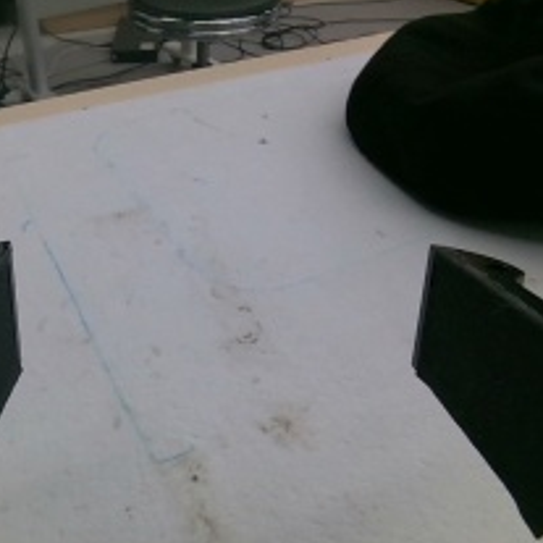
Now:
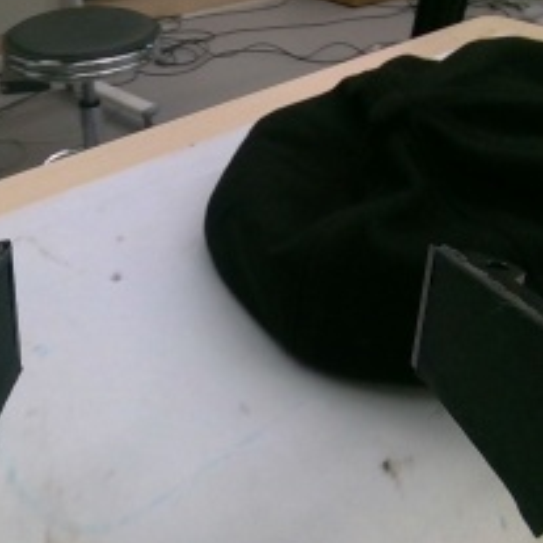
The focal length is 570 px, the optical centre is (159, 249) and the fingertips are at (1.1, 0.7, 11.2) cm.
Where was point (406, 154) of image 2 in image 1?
out of view
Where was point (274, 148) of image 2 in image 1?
[419, 41]
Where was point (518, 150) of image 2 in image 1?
out of view
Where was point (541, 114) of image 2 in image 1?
out of view
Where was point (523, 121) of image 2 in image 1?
out of view
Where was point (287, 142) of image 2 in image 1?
[431, 39]
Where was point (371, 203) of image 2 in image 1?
[517, 63]
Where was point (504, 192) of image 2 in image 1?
out of view
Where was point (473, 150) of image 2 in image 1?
out of view
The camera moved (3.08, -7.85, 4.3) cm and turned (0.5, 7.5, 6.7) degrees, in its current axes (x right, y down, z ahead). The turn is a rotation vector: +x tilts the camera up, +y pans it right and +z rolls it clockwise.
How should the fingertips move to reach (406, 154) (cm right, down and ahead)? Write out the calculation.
Same point in image 1: out of view, so can't triangulate
Depth ≈ 23.4 cm
Right of the camera = (x − centre x) × depth / focal length = (406 − 159) × 23.4 / 570 = 10.1 cm
Down from the camera = (y − centre y) × depth / focal length = (154 − 249) × 23.4 / 570 = -3.9 cm
From the fingertips = (right, down, depth) − fingertips = (10.1, -3.9, 23.4) − (1.1, 0.7, 11.2) = (9.0, -4.6, 12.2) cm
Would the fingertips close on that exact spot? no
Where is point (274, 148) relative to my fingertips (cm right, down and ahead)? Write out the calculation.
Same point in image 1: (419, 41)
Lens distortion: small
Corrected for the turn = (419, 41) rotated by (-0.5, -7.5, -6.7) degrees = (309, 33)
Shift in y = 33 − 148 = -115 px
Pixels from centre = 33 − 249 = -216 px
Depth = (focal length × move down − pixels from centre × move ahead) / shift = (570 × (-7.85) − (-216) × 4.3) / (-115) = (-4474.5 − (-928.8)) / (-115) = -3545.7 / (-115) = 30.8 cm
Right of the camera = (x − centre x) × depth / focal length = (274 − 159) × 30.8 / 570 = 6.2 cm
Down from the camera = (y − centre y) × depth / focal length = (148 − 249) × 30.8 / 570 = -5.5 cm
From the fingertips = (right, down, depth) − fingertips = (6.2, -5.5, 30.8) − (1.1, 0.7, 11.2) = (5.1, -6.2, 19.6) cm
Would the fingertips close on that exact spot? no
